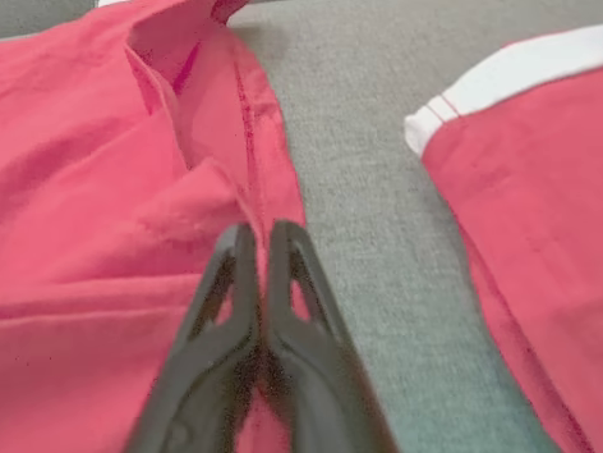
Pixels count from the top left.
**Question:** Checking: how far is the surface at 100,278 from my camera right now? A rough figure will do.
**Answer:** 16 cm or so.

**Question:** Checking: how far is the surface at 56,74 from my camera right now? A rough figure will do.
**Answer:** 23 cm or so.

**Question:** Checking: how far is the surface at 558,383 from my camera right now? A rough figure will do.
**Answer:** 13 cm or so.

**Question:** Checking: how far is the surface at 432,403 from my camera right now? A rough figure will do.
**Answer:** 15 cm or so.

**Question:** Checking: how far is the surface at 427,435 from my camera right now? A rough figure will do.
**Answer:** 15 cm or so.

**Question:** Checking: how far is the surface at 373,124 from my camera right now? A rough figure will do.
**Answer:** 22 cm or so.

